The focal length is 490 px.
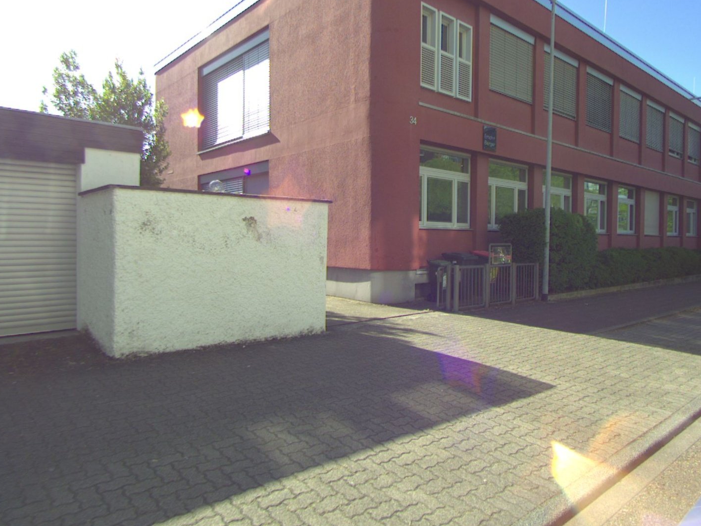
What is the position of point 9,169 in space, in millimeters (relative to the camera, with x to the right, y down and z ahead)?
(-4384, -1155, 6096)

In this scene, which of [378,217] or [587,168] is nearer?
[378,217]

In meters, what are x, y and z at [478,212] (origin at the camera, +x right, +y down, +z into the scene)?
(3.36, -1.28, 12.99)

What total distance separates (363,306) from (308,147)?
15.0 feet

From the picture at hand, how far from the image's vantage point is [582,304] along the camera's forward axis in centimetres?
1129

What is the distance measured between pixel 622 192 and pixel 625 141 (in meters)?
2.03

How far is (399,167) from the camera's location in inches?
420

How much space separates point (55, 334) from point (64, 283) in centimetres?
68

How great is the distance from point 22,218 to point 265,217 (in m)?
3.12

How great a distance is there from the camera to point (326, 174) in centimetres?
1198

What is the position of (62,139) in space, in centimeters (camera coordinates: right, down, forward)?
(-376, -155, 620)

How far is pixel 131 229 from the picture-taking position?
546 cm

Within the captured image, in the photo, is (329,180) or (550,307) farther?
(329,180)

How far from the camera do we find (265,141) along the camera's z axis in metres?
14.0

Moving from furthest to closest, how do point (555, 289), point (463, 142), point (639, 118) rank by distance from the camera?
point (639, 118), point (555, 289), point (463, 142)

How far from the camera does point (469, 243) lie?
42.4ft

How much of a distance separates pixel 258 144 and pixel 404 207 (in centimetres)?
566

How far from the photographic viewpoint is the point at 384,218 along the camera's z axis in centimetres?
1070

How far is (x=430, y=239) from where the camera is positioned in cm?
1189

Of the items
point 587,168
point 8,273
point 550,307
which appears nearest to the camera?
point 8,273

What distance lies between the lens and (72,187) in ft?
21.7

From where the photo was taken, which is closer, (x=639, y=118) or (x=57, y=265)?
(x=57, y=265)

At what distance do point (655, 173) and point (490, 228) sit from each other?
12.3 metres
